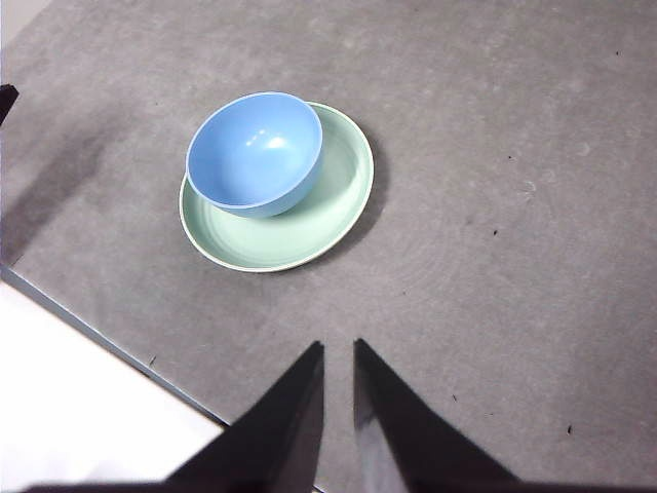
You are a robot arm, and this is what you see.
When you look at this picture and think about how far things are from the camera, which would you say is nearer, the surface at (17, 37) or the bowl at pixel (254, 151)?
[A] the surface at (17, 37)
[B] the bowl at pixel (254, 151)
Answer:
B
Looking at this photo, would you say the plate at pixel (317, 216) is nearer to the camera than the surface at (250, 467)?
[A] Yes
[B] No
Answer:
B
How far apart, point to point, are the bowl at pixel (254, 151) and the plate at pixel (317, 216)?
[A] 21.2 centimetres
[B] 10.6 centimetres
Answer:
B
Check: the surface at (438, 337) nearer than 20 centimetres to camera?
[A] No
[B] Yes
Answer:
A
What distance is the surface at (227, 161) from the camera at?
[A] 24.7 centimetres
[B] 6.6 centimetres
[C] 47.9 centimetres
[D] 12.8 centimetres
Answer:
C
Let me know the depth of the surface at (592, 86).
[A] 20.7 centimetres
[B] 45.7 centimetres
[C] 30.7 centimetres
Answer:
B
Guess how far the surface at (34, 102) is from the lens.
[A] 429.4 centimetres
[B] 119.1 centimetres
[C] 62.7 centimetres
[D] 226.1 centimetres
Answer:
C
